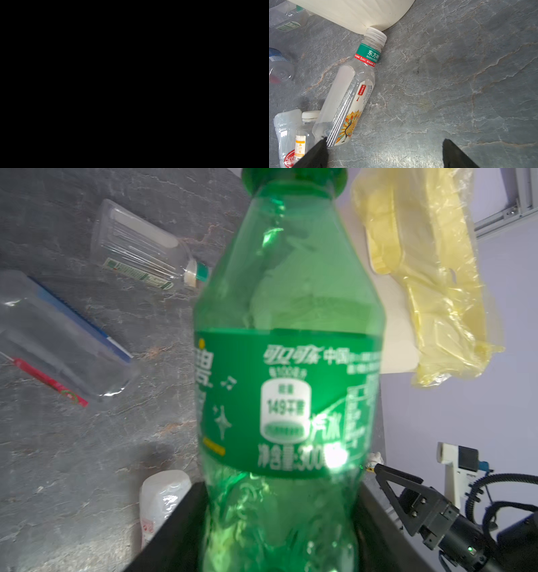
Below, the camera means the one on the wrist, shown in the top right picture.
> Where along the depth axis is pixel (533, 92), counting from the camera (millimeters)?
approx. 186 mm
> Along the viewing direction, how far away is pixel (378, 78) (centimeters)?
approx. 26.1 cm
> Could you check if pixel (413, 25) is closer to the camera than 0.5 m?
yes
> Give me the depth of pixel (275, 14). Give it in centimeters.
approx. 31.6 cm
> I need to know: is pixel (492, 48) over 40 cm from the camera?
no
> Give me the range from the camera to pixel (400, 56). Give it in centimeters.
approx. 24.6 cm
